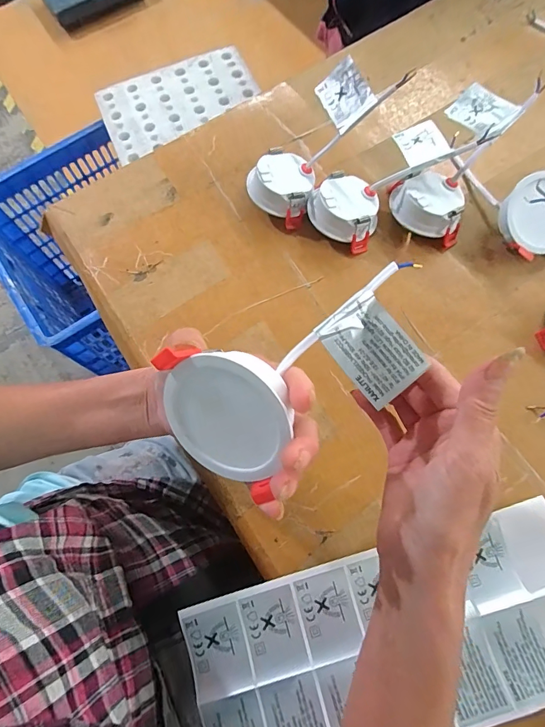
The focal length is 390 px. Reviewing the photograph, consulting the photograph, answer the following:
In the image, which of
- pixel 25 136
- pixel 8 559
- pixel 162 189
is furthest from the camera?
pixel 25 136

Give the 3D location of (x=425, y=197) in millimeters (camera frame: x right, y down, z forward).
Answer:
(146, -159, 379)

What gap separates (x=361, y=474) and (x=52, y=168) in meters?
1.06

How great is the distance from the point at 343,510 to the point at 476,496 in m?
0.15

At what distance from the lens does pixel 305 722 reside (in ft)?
0.90

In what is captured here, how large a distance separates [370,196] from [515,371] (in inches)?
8.40

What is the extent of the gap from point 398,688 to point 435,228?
1.186ft

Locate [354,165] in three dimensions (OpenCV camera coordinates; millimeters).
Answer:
(91, -220, 441)

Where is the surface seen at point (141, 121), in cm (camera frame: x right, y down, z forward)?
(-31.4, -57.9, 93.8)

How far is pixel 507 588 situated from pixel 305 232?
1.150ft

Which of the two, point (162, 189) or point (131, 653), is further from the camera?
point (162, 189)

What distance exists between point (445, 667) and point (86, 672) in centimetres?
17.9

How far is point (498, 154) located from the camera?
434 mm

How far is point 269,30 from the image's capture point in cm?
168.4

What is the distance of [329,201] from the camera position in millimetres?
378

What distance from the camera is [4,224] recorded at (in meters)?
1.03

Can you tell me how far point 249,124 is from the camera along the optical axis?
1.469 ft

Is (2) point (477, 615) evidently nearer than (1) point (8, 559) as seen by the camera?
No

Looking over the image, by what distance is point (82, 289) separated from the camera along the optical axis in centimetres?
132.0

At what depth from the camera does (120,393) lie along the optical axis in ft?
0.96

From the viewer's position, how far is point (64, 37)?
1.89m

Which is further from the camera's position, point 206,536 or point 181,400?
point 206,536

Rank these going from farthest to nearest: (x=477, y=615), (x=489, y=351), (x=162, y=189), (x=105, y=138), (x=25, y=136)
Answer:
1. (x=25, y=136)
2. (x=105, y=138)
3. (x=162, y=189)
4. (x=489, y=351)
5. (x=477, y=615)
